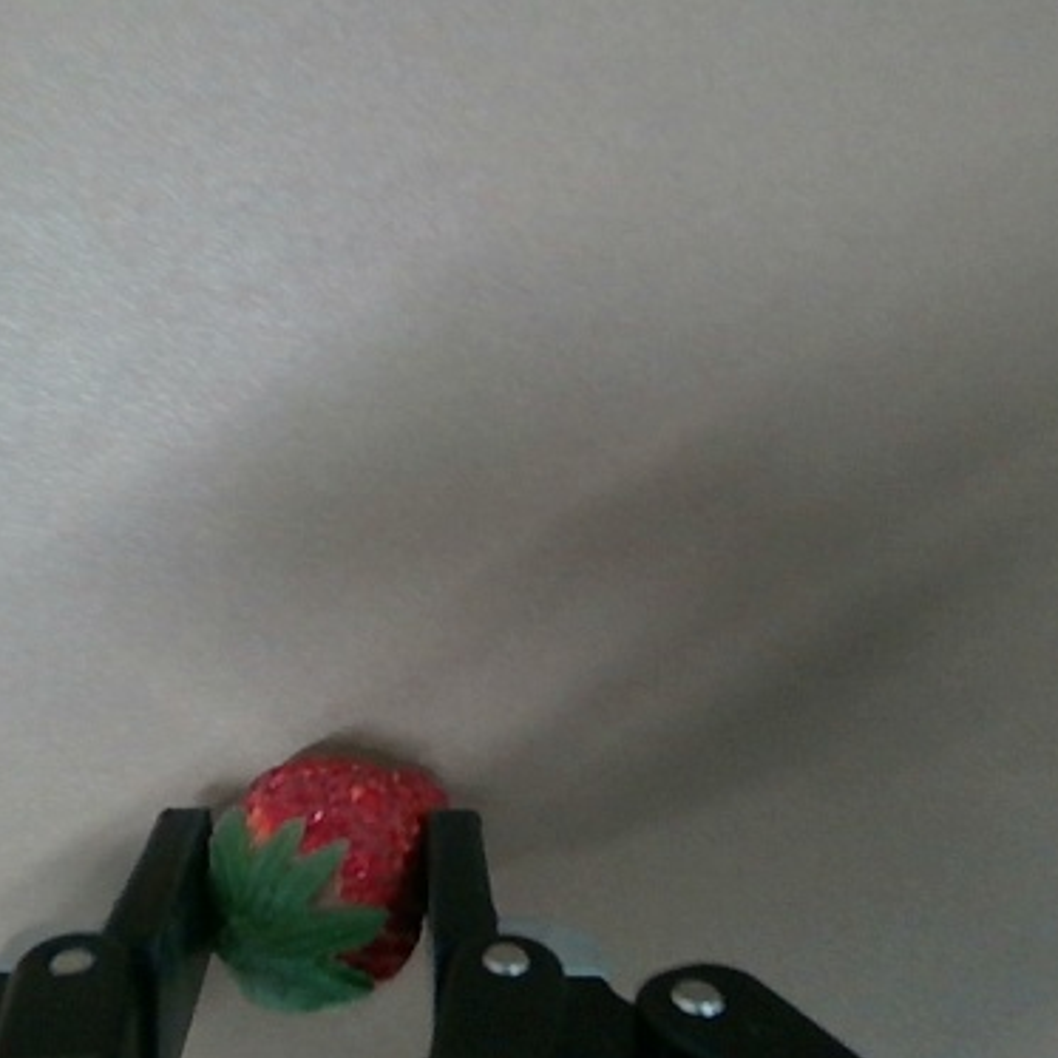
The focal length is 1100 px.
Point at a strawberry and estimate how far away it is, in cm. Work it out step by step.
Location: (321, 846)
Edge pixels: (290, 1008), (343, 752)
Apparent span = √((343 - 290)² + (1008 - 752)²) = 261 px
True span ≈ 3.4 cm
Distance from the camera = focal length × true span / apparent span = 1100 × 3.4 / 261 = 14.3 cm
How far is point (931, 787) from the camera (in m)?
0.168
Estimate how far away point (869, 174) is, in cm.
16.3
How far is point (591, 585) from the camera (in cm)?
16.6
